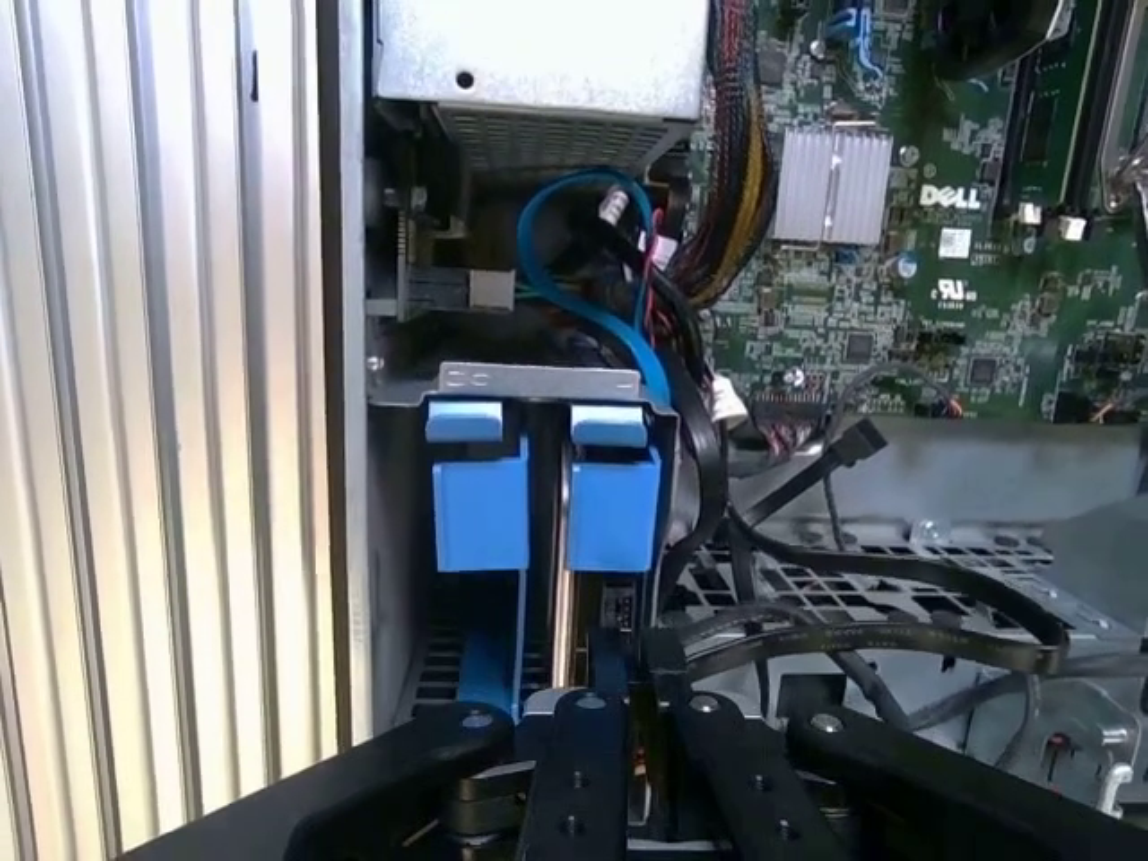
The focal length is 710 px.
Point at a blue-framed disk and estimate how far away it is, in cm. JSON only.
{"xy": [605, 494], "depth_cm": 16.2}
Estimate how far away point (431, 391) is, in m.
0.156
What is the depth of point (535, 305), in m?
0.214
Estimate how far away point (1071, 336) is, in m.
0.307
